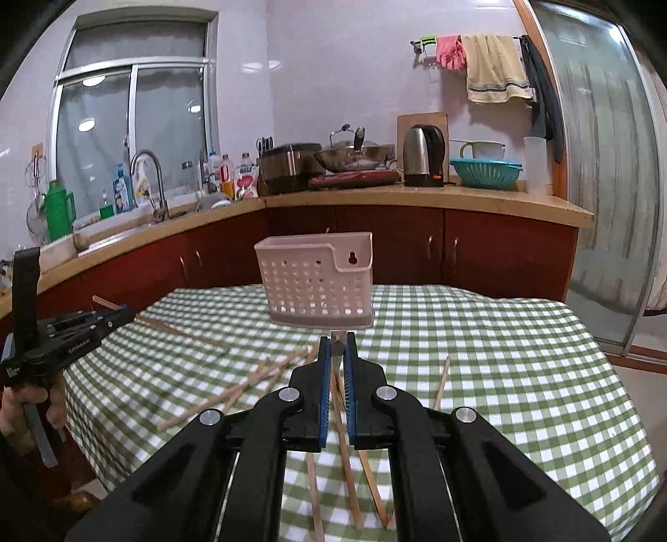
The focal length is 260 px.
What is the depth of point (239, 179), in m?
1.21
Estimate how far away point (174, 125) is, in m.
1.16
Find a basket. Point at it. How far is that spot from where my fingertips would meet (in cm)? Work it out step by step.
Where the fingertips would meet: at (338, 351), depth ~ 12.9 cm
Basket: at (318, 279), depth ~ 38.8 cm
Forward = object depth - fingertip depth = 38.8 - 12.9 = 25.9 cm
Right of the fingertips ~ -2.8 cm
Down from the fingertips ~ -3.9 cm
Total distance = sqrt(forward**2 + right**2 + down**2) = sqrt(25.9**2 + (-2.8)**2 + (-3.9)**2) = 26.3 cm
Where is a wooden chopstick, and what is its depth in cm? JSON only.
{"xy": [255, 377], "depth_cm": 32.2}
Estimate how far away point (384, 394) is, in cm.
7.9
